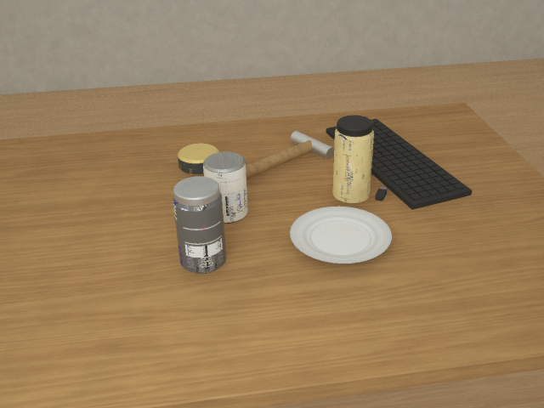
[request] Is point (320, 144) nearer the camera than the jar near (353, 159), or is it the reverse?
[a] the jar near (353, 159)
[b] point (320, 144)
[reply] a
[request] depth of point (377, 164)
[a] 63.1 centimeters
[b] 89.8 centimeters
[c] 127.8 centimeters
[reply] c
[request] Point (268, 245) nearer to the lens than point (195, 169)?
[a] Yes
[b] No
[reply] a
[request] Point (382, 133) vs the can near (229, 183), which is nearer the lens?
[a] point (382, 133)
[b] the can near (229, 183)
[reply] b
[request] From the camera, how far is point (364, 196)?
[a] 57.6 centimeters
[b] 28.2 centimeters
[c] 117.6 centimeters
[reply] c
